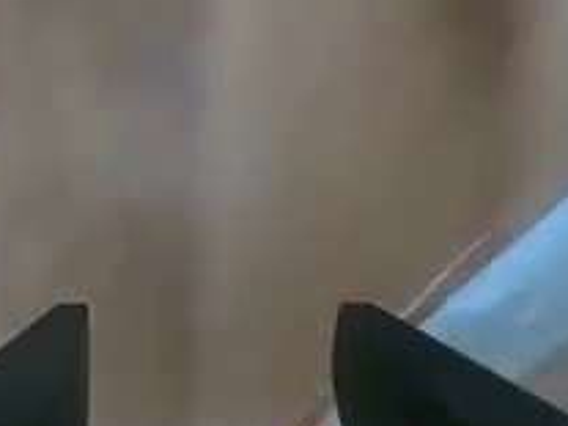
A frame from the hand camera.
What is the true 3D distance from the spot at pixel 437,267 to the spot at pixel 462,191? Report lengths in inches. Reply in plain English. The estimated distance from the spot at pixel 462,191 to the spot at pixel 437,267 is 0.4in.
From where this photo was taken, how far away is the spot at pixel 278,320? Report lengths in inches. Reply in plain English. Seen from the camera, the spot at pixel 278,320 lies at a depth of 5.1in.
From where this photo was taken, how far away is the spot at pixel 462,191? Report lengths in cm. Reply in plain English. From the lens, the spot at pixel 462,191 is about 12.3cm away.
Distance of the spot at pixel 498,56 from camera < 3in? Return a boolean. False
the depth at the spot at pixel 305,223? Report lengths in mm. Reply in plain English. The z-distance from the camera to the spot at pixel 305,223 is 126mm.
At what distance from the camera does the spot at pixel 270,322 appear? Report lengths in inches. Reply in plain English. The distance between the lens and the spot at pixel 270,322 is 5.1in.
